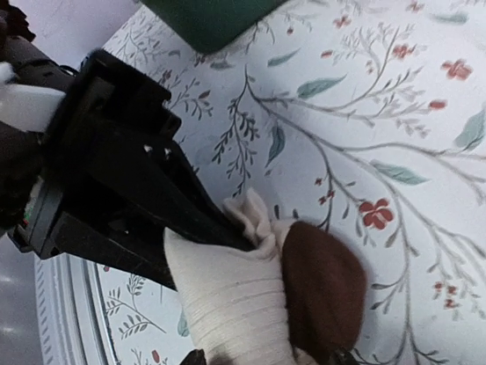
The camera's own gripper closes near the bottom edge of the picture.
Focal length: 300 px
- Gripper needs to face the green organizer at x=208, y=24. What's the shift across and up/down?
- Left 0.046 m; up 0.134 m.
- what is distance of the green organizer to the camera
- 0.210 m.
